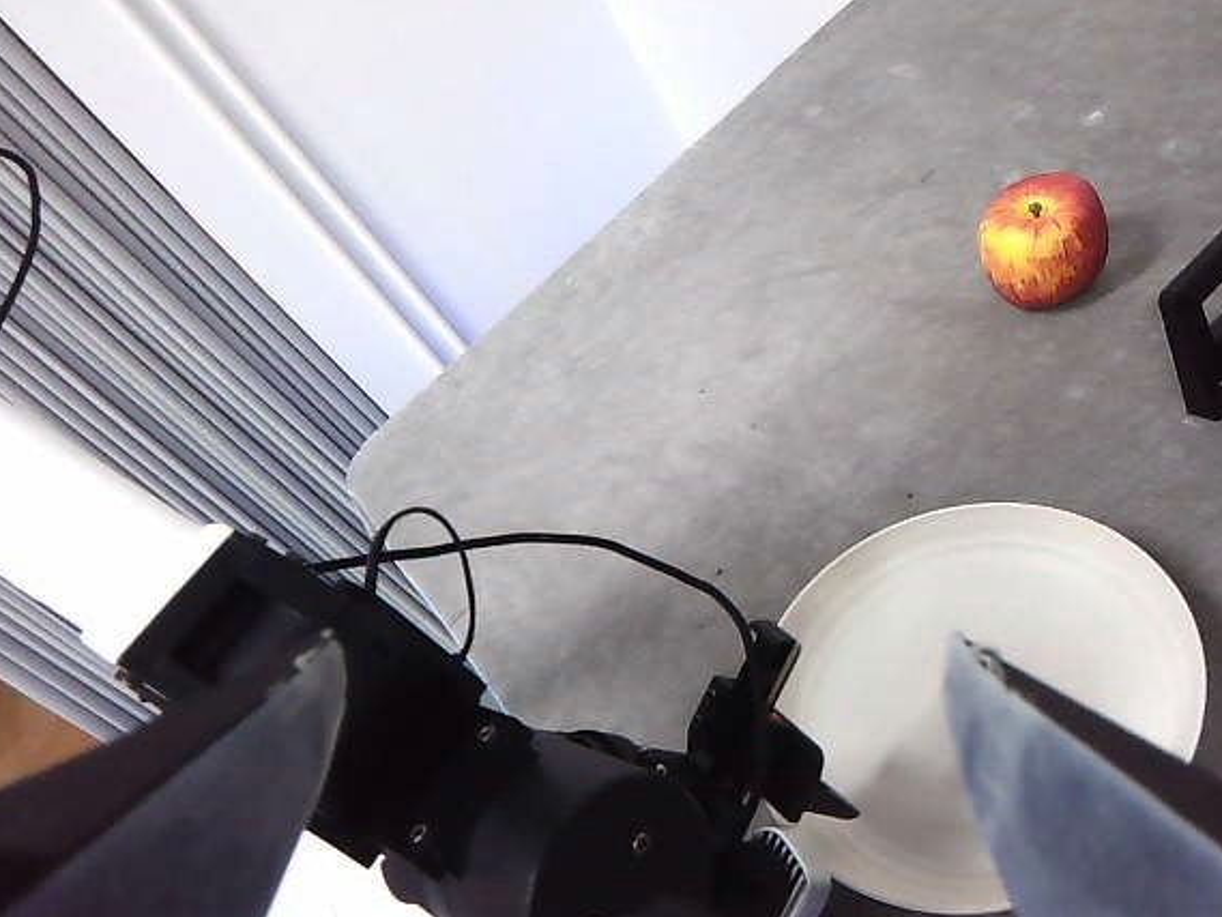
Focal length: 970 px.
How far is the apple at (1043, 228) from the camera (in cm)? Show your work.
Real span: about 7.5 cm
Edges: (1043, 175), (1043, 308)
Apparent span = 308 - 175 = 133 px
Depth = focal length * real span / apparent span = 970 * 7.5 / 133 = 54.7 cm
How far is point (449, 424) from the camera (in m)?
0.88
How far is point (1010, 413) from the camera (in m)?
0.54
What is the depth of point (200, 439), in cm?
151.7
